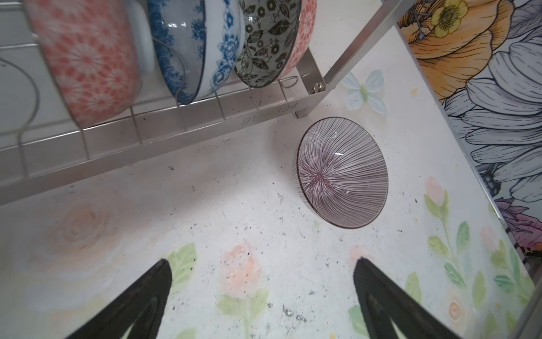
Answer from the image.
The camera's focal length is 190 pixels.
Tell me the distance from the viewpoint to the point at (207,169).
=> 21.6 cm
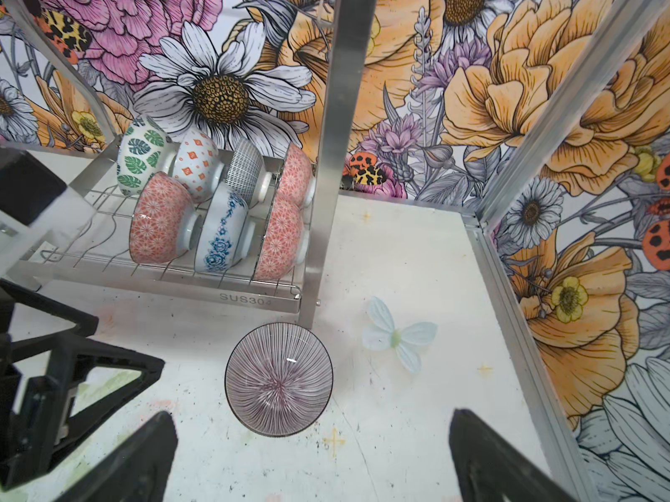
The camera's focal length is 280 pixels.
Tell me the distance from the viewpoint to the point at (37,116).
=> 52.9 cm
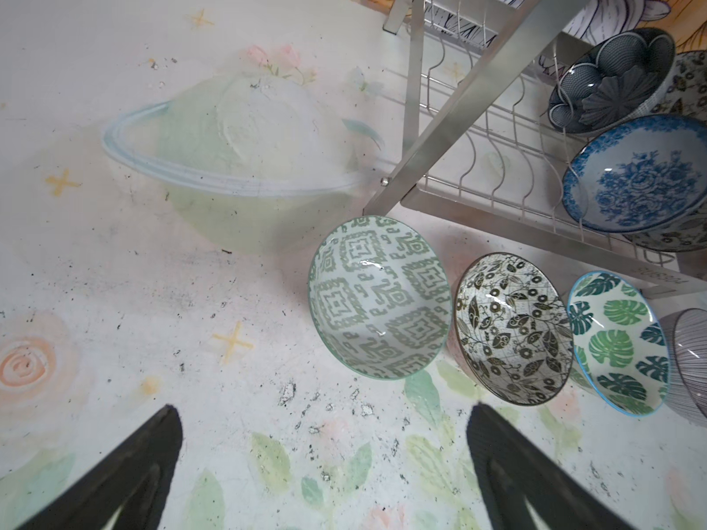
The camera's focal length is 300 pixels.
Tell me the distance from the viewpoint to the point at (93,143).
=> 23.7 cm
